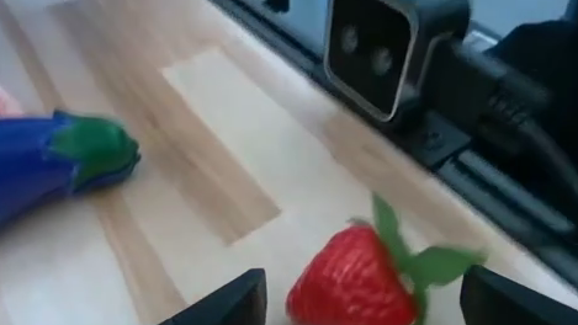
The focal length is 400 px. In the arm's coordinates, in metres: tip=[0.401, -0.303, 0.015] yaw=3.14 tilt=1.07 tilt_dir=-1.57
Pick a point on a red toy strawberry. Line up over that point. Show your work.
Red toy strawberry: at (358, 297)
Going straight down, the gripper lands at: (361, 283)
Error right in the picture ≈ -0.001 m
Error up in the picture ≈ -0.007 m
Picture right, in the arm's axes = (cos(yaw), sin(yaw)) = (cos(3.14), sin(3.14)) = (-1.000, 0.002)
Picture up, in the arm's axes = (-sin(yaw), cos(yaw)) = (-0.002, -1.000)
Move = error right × picture right + error up × picture up = -0.001 × (-1.000, 0.002) + (-0.007) × (-0.002, -1.000) = (0.001, 0.007) m
Target = tip + move = (0.401, -0.303) + (0.001, 0.007) = (0.402, -0.296) m
Distance to move = √(0.001² + 0.007²) = 0.007 m
Lined up already (within 0.02 m)? 0.007 < 0.02, so yes
